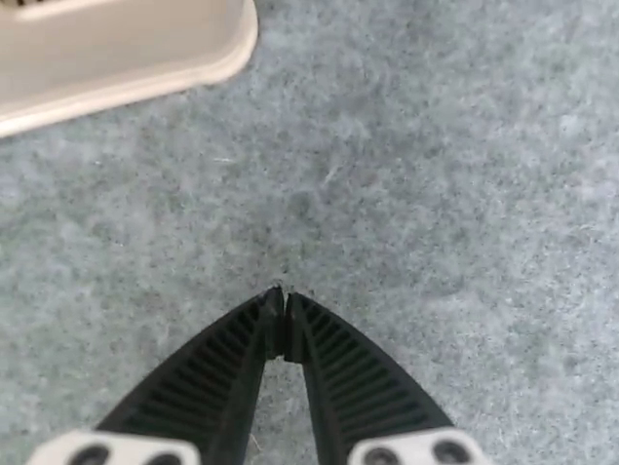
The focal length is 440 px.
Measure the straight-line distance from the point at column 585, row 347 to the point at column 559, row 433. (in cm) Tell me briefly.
roughly 3.1 cm
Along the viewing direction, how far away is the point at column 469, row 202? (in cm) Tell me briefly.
Estimated at 14.8 cm.
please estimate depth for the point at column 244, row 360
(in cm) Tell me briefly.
Roughly 9.9 cm from the viewpoint.
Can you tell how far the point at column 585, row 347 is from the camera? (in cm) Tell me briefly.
Somewhere near 15.6 cm.
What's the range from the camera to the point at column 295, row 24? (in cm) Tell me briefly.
It's about 13.7 cm away.
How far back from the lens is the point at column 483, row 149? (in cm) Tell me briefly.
Its depth is about 14.7 cm.
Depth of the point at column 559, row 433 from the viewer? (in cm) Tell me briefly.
The depth is 15.5 cm.
